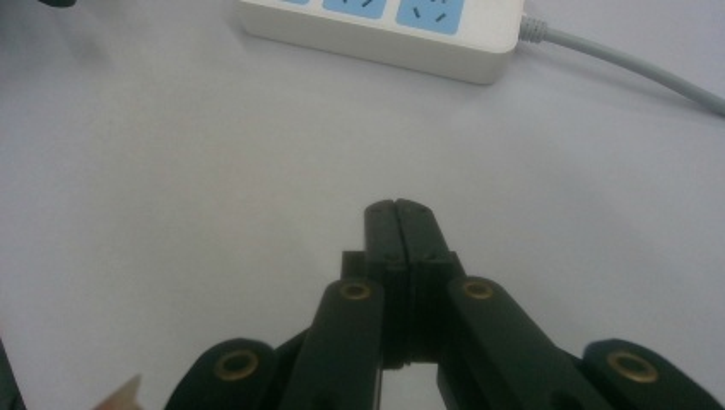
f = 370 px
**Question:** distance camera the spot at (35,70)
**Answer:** 228 millimetres

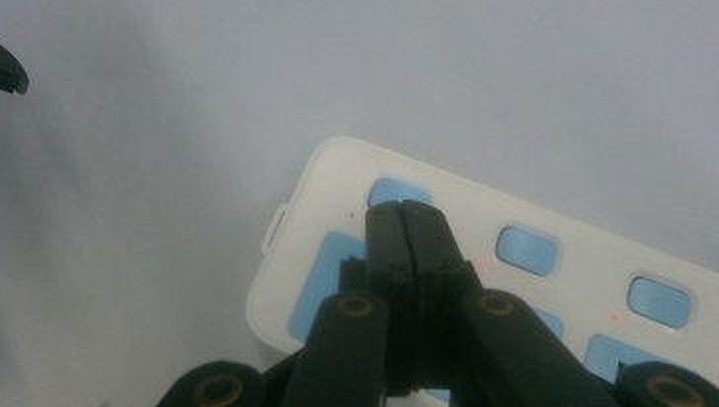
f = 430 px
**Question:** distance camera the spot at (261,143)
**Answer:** 172 millimetres

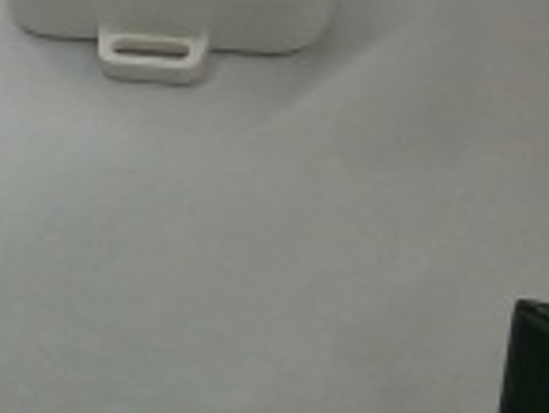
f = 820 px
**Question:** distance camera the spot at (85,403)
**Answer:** 131 millimetres

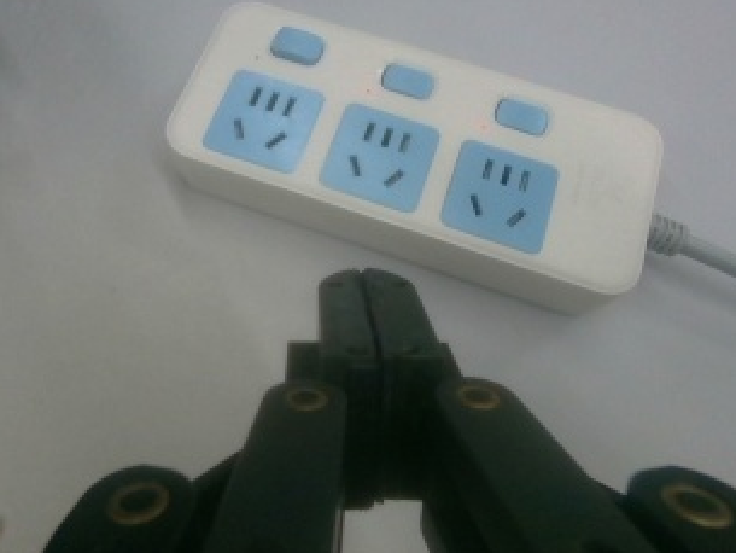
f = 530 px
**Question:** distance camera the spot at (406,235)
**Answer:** 180 millimetres

